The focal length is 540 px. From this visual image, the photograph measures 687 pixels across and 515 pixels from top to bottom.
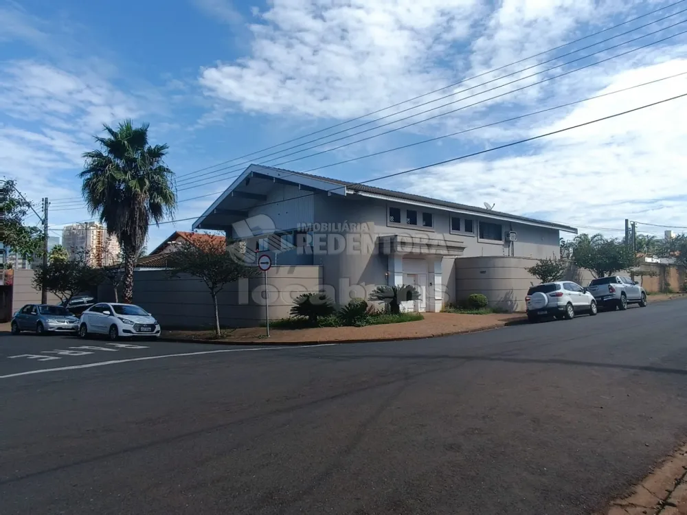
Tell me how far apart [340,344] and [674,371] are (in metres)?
9.20

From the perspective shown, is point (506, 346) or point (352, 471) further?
point (506, 346)

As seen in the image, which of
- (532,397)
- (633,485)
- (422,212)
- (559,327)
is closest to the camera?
(633,485)

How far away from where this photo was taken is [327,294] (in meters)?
22.4

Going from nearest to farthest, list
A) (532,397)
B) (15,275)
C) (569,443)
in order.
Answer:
(569,443) < (532,397) < (15,275)

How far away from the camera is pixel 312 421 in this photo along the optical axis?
6.85 m

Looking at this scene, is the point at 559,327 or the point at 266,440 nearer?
the point at 266,440

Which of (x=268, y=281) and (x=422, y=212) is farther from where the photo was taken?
(x=422, y=212)

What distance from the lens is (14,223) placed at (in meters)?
18.3

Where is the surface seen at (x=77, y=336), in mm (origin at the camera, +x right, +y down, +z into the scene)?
(-11845, 3509, 24078)

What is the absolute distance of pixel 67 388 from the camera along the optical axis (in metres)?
9.84

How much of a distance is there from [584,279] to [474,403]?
30113 millimetres

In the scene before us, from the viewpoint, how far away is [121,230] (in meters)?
23.7

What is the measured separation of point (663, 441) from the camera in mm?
6066

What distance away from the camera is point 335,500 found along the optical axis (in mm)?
4426

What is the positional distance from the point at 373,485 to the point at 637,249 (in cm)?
5428

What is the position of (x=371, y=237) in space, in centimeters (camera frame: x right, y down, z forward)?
(118, -86, 2298)

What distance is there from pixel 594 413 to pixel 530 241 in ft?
95.0

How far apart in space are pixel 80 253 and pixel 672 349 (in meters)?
29.8

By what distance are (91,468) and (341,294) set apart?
56.7 ft

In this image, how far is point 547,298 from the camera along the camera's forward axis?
2212 cm

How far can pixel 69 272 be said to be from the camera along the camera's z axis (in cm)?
2820

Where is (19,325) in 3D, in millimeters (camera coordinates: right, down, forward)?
(-15322, 3201, 25531)
